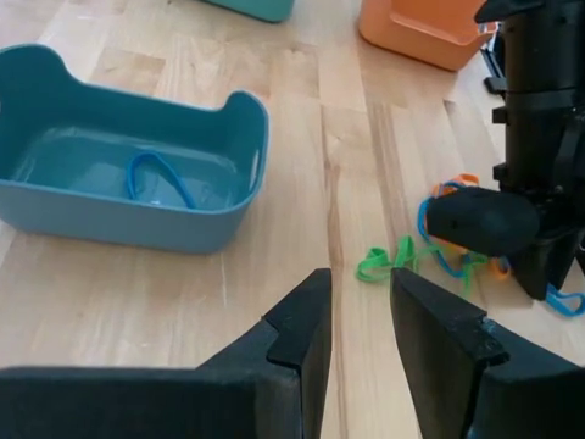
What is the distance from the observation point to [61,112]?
271 millimetres

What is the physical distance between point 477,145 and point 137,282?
33.5 centimetres

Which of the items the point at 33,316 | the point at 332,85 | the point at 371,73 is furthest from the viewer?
the point at 371,73

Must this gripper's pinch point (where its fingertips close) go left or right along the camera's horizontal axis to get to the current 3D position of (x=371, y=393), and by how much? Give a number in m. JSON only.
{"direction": "right", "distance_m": 0.027}

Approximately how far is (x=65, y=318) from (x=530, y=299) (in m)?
0.313

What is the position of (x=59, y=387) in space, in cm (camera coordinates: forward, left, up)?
(3.7, 2.1, -1.5)

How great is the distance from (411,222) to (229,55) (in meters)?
0.230

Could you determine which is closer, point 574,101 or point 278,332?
point 278,332

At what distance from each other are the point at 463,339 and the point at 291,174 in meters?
0.253

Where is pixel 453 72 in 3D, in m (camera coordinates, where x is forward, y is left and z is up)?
(0.461, -0.195, 0.177)

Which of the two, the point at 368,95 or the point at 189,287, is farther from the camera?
the point at 368,95

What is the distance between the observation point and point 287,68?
1.273 ft

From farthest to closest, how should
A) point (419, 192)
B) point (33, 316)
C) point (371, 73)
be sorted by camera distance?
point (371, 73) > point (419, 192) > point (33, 316)

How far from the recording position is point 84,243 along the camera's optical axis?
0.793ft

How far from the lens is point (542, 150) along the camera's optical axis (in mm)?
234

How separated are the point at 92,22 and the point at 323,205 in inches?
10.37

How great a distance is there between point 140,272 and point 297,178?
13.2 cm

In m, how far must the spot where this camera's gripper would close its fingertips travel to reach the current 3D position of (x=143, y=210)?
0.132

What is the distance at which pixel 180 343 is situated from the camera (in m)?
0.221

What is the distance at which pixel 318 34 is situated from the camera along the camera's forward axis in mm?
437

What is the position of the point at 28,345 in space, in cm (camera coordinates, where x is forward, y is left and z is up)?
(20.5, 13.0, -6.3)

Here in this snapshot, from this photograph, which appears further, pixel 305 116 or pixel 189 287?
pixel 305 116

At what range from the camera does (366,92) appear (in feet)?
1.299

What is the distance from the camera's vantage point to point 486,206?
23.1 cm

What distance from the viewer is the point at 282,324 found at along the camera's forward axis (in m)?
0.072

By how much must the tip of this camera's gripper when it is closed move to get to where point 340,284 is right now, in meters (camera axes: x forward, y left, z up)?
(0.154, -0.013, -0.023)

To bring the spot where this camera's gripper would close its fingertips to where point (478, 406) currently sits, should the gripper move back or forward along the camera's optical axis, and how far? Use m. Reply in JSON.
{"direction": "back", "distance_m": 0.051}
